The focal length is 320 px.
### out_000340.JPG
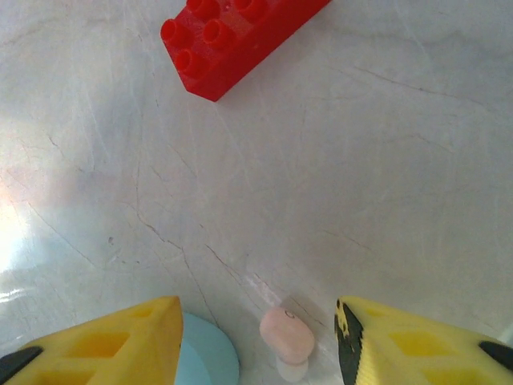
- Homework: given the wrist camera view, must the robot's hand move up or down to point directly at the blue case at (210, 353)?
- Down.
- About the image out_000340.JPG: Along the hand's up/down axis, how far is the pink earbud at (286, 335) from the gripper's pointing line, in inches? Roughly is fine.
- 1 in down.
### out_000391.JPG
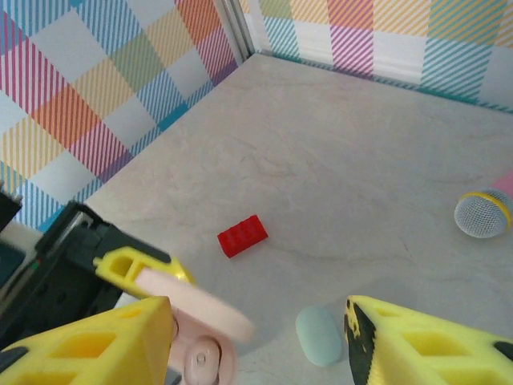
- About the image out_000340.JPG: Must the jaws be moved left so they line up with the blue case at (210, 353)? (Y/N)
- Y.
